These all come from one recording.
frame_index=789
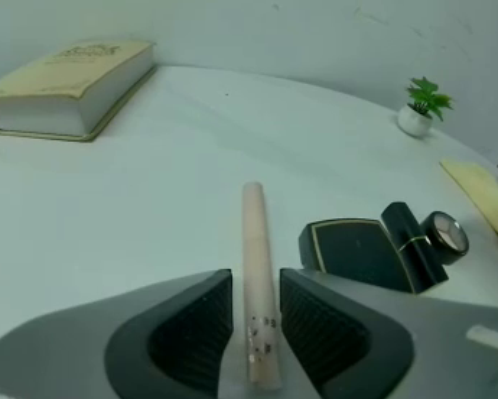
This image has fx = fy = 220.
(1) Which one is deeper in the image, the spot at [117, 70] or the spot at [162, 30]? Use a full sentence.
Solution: Of the spot at [162, 30] and the spot at [117, 70], the one with the larger depth is the spot at [162, 30].
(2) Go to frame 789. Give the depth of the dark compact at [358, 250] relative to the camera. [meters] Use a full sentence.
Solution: Measured from the camera, the dark compact at [358, 250] is 0.128 m away.
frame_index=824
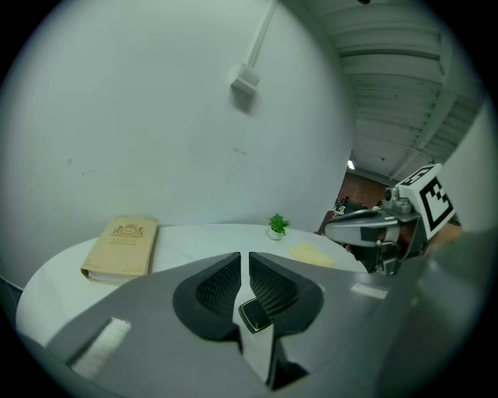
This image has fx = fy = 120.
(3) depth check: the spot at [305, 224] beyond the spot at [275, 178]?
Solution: yes
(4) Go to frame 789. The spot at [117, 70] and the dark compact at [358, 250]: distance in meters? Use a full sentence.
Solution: The distance separating the spot at [117, 70] and the dark compact at [358, 250] is roughly 0.283 m.
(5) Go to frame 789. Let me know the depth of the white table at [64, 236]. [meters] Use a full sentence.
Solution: The distance from the camera to the white table at [64, 236] is 0.118 m.
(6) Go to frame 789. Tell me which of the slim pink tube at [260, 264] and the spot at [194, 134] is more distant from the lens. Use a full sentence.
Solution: Between the slim pink tube at [260, 264] and the spot at [194, 134], the more distant from the lens is the spot at [194, 134].
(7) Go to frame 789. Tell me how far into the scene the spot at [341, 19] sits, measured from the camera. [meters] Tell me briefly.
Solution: The spot at [341, 19] sits 0.301 m from the camera.
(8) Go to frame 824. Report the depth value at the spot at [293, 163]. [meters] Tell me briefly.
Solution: The camera depth at the spot at [293, 163] is 0.658 m.
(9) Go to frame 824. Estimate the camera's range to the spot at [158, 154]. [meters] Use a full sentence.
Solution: The distance between the lens and the spot at [158, 154] is 0.296 m.
